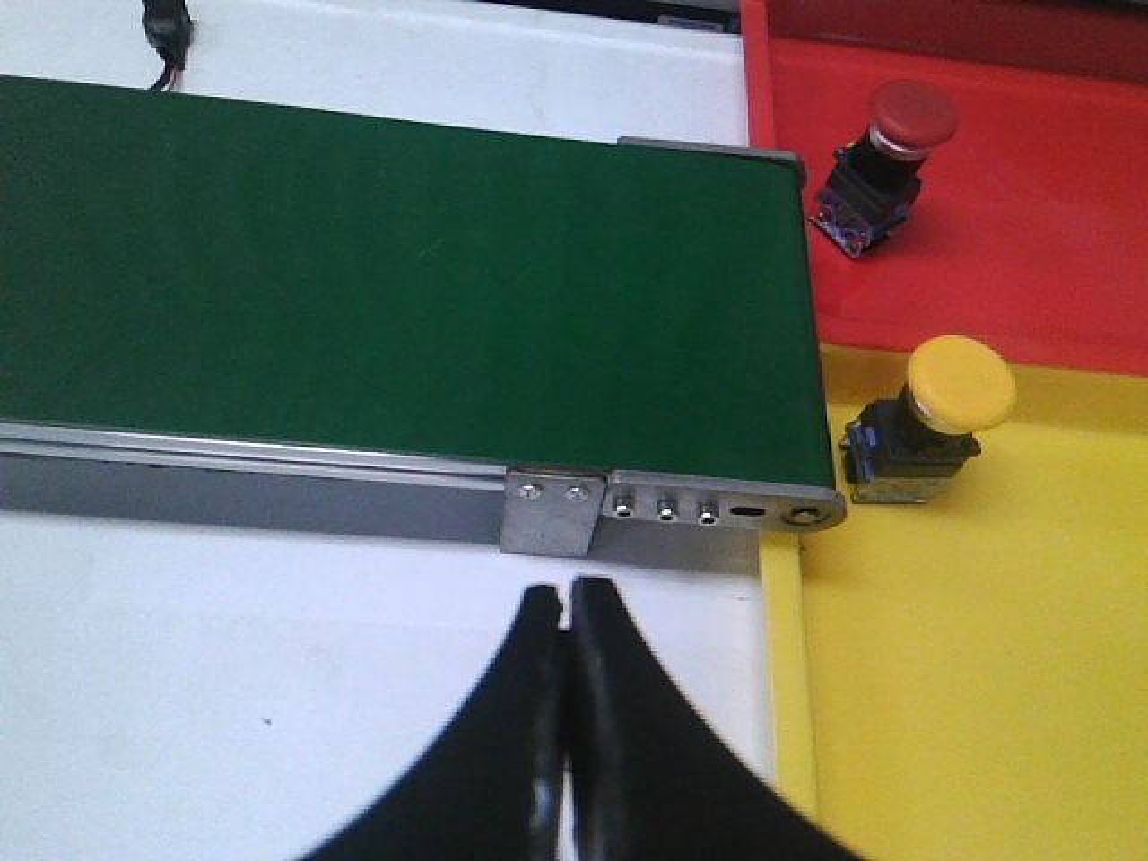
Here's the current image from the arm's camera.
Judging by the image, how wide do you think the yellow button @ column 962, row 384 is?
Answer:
Approximately 36 mm
